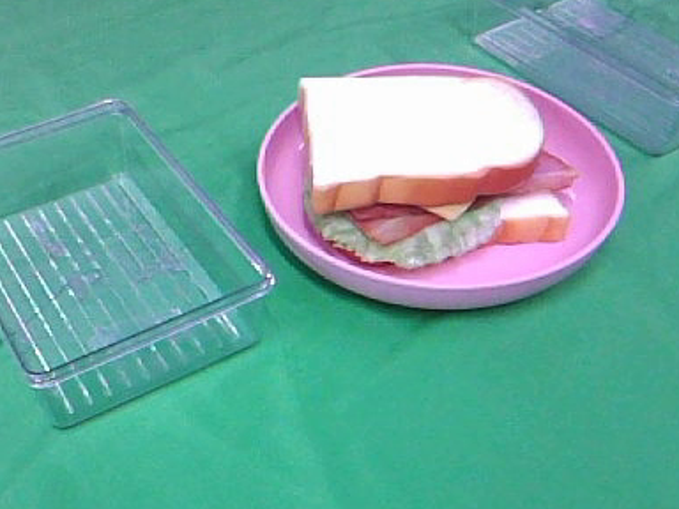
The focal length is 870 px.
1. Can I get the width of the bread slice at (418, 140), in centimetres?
about 13 centimetres
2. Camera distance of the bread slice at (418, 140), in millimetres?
about 494 millimetres
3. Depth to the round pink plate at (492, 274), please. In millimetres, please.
about 491 millimetres
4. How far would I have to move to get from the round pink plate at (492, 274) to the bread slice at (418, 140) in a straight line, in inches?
about 3 inches
